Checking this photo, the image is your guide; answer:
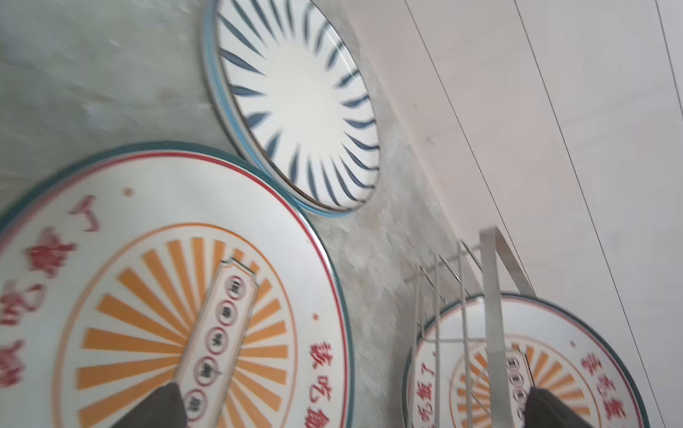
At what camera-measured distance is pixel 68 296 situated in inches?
5.72

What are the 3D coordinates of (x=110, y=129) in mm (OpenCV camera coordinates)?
(-122, -42, 197)

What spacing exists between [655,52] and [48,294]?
60.6 centimetres

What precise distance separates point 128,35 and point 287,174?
125 millimetres

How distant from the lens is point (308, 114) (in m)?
0.32

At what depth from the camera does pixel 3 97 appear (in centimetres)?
16.3

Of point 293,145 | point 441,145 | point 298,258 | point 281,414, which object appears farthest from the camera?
point 441,145

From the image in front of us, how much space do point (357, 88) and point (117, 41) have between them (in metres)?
0.23

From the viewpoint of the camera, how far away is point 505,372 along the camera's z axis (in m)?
0.26

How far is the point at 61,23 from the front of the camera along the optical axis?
190 millimetres

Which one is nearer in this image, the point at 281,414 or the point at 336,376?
the point at 281,414

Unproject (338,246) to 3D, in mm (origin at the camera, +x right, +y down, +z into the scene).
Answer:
(-2, 27, 333)

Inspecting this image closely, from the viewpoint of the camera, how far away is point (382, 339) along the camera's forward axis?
34.9cm

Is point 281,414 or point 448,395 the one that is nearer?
point 281,414

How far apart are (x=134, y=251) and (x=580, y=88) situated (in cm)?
54.3

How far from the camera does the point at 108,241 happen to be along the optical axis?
6.25 inches

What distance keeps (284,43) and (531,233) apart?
1.653 ft

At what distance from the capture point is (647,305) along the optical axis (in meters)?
0.60

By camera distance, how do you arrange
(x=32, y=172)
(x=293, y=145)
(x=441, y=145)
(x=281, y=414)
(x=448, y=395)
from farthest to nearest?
1. (x=441, y=145)
2. (x=448, y=395)
3. (x=293, y=145)
4. (x=281, y=414)
5. (x=32, y=172)

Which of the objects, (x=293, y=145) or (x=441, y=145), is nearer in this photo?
(x=293, y=145)

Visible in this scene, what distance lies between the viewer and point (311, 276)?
0.808ft

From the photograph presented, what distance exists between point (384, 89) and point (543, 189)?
29.1 cm

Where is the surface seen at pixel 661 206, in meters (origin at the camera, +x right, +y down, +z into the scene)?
(0.465, -0.011, 0.515)
